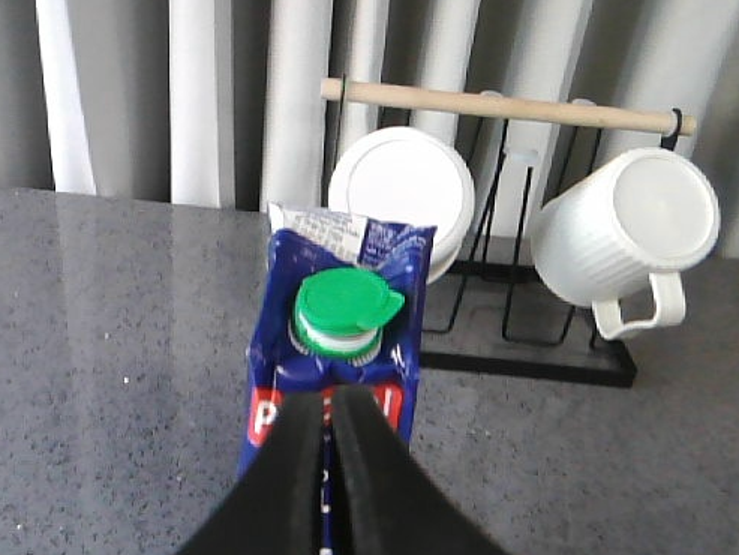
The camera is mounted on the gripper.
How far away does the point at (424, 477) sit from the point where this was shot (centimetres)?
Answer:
About 8.5 centimetres.
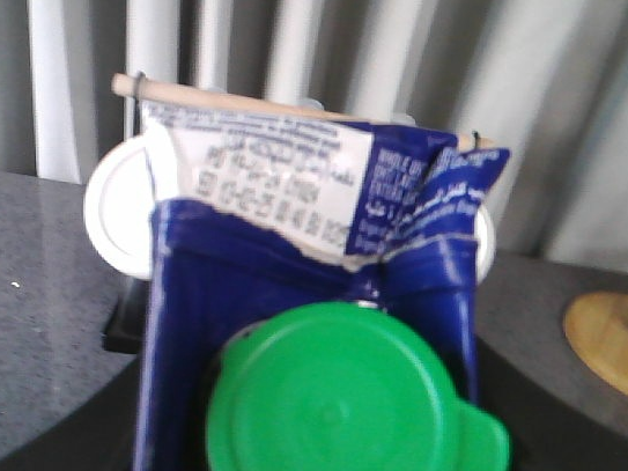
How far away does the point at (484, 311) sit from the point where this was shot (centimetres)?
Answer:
About 50.1 centimetres.
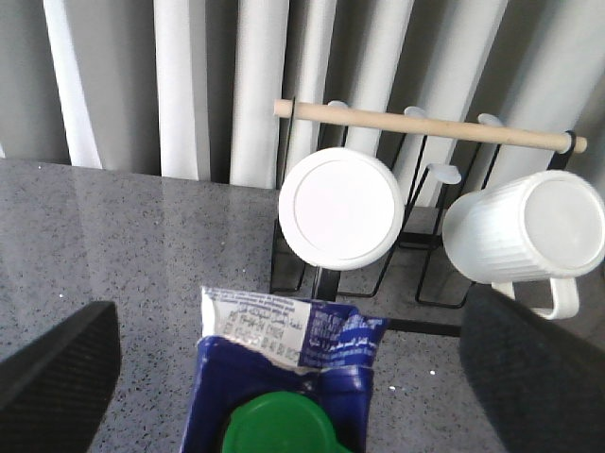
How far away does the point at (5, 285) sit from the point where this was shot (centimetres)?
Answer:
About 40.1 centimetres.
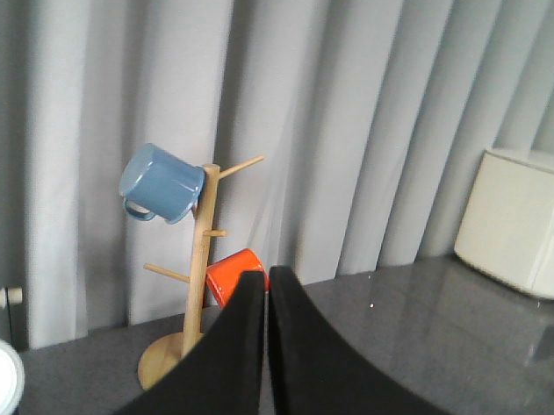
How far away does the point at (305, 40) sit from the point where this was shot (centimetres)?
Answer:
About 60.2 centimetres.
